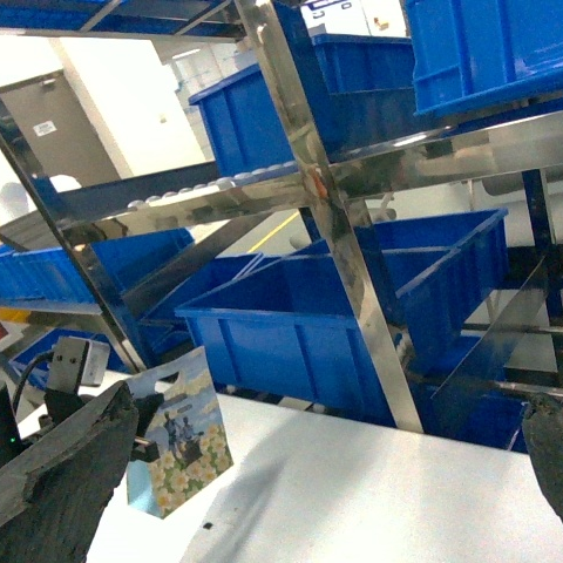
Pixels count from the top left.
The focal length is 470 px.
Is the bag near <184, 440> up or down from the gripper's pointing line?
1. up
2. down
2.

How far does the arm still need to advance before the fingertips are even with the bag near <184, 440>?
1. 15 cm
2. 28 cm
2.

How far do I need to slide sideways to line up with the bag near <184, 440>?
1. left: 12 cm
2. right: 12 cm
1.

